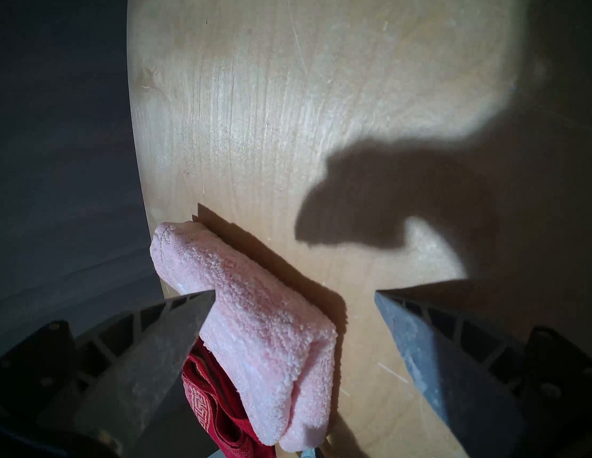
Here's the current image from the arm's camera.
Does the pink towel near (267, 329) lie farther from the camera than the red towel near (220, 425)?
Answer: No.
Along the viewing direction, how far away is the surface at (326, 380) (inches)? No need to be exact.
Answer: It's roughly 6 inches from the lens.
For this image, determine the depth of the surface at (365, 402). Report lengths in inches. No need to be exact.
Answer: Somewhere near 6 inches.
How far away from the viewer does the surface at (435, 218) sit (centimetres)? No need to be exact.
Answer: About 9 centimetres.
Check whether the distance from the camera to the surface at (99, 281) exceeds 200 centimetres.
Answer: No.
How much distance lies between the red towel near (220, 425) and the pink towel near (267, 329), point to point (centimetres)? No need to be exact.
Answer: They're about 27 centimetres apart.
